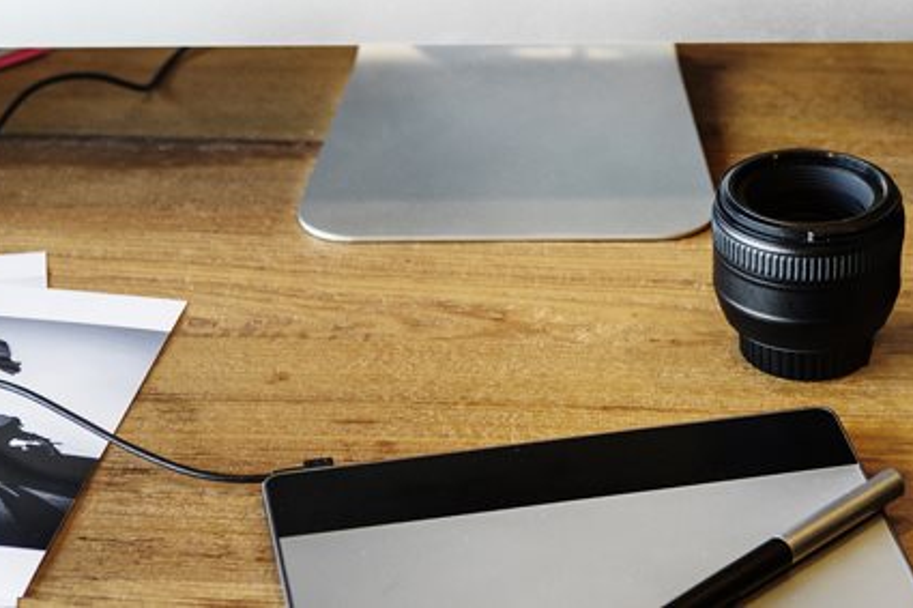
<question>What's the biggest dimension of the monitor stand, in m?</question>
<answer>0.16 meters.</answer>
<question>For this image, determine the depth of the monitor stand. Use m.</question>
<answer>1.22 meters.</answer>
